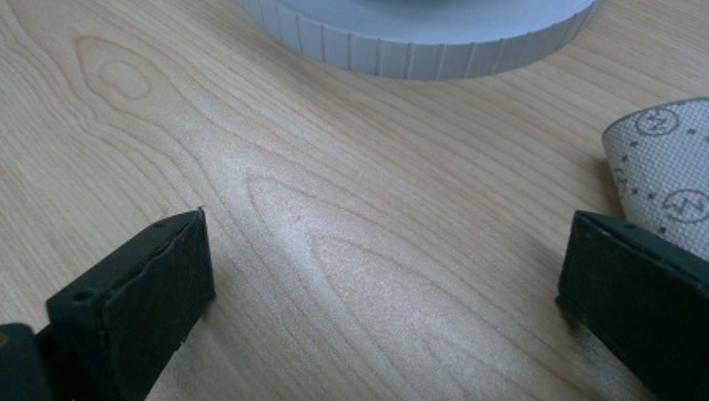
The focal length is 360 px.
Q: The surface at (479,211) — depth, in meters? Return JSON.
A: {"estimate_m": 0.105}
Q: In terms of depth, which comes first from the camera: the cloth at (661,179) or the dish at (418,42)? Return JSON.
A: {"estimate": "cloth"}
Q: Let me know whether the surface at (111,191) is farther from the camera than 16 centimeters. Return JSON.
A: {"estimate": false}
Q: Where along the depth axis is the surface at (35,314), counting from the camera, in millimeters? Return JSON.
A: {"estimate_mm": 92}
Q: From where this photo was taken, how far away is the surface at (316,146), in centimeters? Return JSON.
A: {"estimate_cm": 11.6}
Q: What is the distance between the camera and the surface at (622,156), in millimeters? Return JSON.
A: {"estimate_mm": 95}
